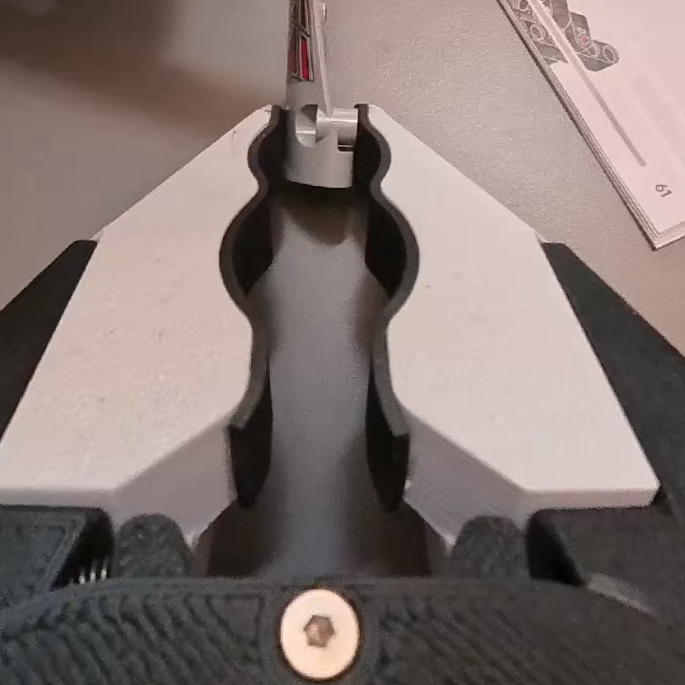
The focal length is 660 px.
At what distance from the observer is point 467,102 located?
0.481 ft

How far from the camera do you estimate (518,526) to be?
0.229ft

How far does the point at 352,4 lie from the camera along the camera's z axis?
0.489ft

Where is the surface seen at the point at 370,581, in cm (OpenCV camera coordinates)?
(0.2, 1.8, 6.0)

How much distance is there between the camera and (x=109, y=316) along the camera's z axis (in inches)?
3.24

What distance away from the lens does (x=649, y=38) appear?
141 millimetres

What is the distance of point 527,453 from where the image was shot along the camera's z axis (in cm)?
7.2

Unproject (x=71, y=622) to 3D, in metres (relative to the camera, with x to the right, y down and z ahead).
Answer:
(-0.021, 0.020, 0.057)

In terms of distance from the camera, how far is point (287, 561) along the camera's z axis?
5.82 inches

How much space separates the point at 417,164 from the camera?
4.22 inches

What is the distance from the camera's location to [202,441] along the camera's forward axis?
7.2cm
